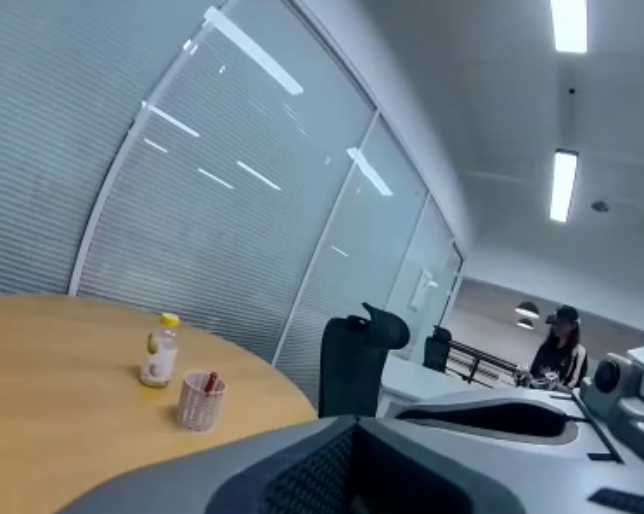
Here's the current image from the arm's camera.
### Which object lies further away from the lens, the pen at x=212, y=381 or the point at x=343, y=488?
The pen at x=212, y=381 is deeper.

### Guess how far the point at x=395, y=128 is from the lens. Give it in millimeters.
I'd say 1884 mm.

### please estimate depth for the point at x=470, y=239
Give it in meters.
3.769 m from the camera.

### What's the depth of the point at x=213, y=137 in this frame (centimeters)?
Its depth is about 110.1 cm.

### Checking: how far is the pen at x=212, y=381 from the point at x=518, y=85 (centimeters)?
Estimated: 311.1 cm.

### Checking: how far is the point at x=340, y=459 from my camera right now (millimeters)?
That's 81 mm.

